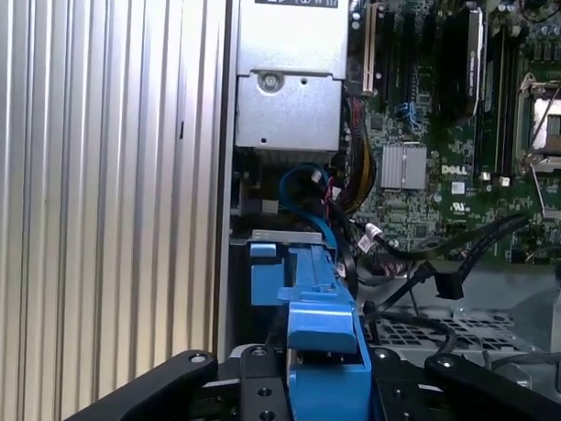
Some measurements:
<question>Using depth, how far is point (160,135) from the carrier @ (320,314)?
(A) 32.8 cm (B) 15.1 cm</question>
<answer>A</answer>
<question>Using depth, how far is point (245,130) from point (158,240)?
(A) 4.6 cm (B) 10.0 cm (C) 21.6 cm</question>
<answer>C</answer>
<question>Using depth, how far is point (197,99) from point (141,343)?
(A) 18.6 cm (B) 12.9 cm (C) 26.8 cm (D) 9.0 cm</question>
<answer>C</answer>
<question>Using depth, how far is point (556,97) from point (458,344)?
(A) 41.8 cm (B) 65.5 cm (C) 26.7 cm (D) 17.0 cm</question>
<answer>C</answer>
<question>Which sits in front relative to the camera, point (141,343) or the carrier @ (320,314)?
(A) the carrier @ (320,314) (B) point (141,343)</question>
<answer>A</answer>
